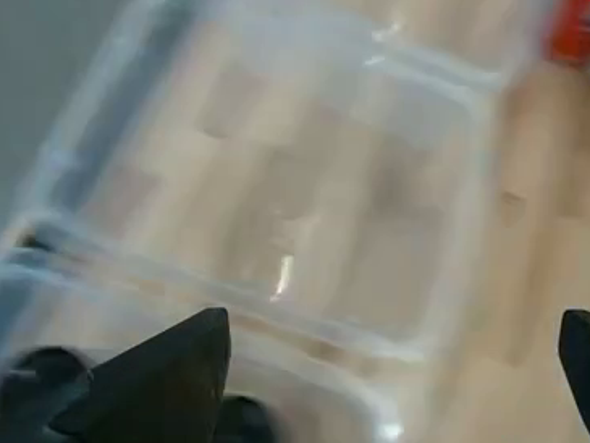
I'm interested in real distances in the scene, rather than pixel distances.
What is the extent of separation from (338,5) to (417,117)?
0.475ft

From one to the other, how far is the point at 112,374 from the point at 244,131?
1.408 ft

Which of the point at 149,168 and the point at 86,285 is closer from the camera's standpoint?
the point at 86,285

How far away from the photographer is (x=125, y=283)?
1.465 ft

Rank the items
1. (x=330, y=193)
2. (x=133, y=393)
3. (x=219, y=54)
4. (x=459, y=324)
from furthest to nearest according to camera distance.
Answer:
(x=219, y=54), (x=330, y=193), (x=459, y=324), (x=133, y=393)

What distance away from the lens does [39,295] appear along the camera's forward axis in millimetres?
442

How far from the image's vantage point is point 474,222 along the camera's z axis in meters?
0.471

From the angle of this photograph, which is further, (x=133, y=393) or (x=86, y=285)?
(x=86, y=285)

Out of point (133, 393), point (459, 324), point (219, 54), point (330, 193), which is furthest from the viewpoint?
point (219, 54)

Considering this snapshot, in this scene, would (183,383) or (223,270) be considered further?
(223,270)

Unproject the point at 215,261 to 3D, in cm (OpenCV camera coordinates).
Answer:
(-6.6, 3.4, 45.5)

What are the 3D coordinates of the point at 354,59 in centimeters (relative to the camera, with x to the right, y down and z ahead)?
(6.0, -16.1, 52.1)

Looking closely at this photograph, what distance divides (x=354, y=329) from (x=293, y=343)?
0.053m

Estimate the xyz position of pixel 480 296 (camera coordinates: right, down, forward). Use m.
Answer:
(0.166, 0.067, 0.450)

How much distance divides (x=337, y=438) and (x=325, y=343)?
0.249ft

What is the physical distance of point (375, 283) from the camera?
452 mm

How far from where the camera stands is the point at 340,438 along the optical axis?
1.348ft

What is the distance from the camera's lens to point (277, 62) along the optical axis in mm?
516

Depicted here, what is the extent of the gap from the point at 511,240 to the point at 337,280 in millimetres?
168

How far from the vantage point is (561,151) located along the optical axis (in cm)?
49.7

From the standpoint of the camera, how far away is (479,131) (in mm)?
500

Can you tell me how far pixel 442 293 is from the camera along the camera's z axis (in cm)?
45.0

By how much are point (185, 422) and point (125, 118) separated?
0.447 meters
